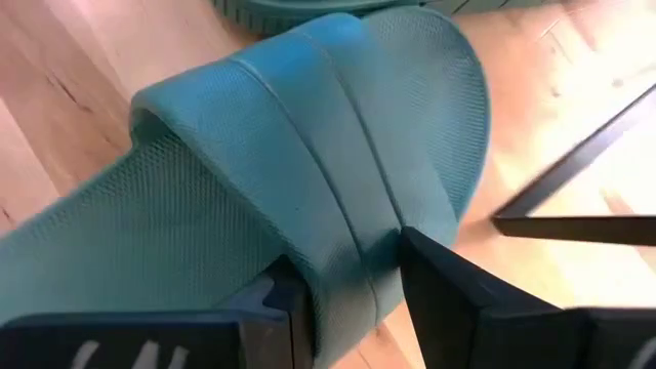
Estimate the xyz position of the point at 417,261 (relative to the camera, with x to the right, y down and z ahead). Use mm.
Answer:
(21, 20, 87)

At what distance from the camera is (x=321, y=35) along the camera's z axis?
0.325 ft

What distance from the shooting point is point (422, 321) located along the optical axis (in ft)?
0.278

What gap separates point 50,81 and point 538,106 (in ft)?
0.749

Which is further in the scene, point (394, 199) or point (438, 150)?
point (438, 150)

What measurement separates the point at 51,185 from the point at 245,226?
0.300 ft

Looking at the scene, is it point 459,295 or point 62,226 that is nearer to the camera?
point 459,295

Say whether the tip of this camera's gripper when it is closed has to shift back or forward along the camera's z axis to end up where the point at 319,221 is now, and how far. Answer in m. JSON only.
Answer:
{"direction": "back", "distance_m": 0.020}

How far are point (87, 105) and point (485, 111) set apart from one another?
16.8cm

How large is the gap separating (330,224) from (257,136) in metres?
0.030

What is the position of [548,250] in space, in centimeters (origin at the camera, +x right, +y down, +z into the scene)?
(10.6, 3.3, 16.4)

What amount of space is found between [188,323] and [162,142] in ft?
0.279

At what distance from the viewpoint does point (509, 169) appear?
0.165 metres

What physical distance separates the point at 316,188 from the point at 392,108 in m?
0.040

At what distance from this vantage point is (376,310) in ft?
0.342

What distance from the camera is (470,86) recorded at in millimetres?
137

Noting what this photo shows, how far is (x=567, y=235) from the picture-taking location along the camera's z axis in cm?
12.9

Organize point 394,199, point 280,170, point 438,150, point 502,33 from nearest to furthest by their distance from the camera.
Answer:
point 280,170 < point 394,199 < point 438,150 < point 502,33

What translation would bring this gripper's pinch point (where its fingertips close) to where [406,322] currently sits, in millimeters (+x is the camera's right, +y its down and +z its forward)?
(21, 44, 41)

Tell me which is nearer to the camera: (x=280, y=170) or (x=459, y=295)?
(x=459, y=295)

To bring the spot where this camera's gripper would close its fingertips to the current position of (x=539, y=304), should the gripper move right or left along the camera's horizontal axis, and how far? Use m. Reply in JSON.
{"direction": "right", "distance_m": 0.027}

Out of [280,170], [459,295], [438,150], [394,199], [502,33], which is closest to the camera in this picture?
[459,295]

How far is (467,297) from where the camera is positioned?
0.208ft

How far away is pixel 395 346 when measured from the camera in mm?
149

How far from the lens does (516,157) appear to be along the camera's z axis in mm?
167

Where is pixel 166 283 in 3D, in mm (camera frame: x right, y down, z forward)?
(-54, 31, 106)

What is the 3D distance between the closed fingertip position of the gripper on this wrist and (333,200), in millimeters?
25
